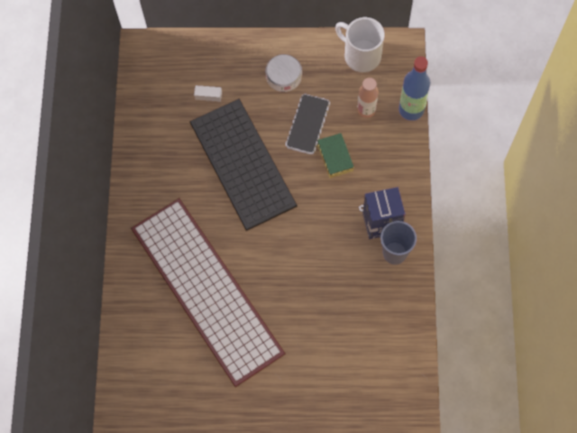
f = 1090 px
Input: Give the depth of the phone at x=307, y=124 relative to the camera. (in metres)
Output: 2.53
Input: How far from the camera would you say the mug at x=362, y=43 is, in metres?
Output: 2.60
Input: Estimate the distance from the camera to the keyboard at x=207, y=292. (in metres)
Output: 2.39
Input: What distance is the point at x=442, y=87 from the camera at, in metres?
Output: 3.52
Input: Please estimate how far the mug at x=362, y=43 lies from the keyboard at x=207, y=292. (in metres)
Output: 0.71
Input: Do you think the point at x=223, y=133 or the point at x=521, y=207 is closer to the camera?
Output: point at x=223, y=133
